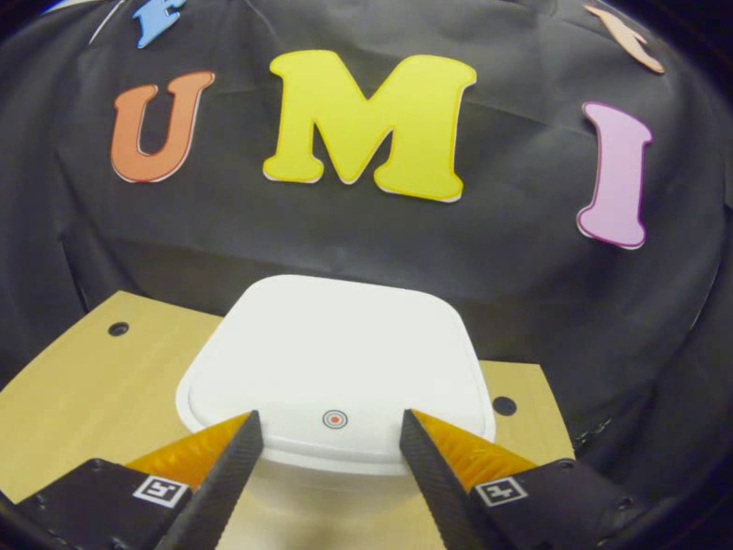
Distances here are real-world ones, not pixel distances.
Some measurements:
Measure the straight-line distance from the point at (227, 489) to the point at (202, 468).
~1.4cm.
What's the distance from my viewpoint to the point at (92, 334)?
~45.9cm.
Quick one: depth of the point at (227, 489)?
~7.7cm.
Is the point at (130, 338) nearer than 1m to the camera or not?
Yes.
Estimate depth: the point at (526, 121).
~38.3cm.
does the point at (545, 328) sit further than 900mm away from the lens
No.
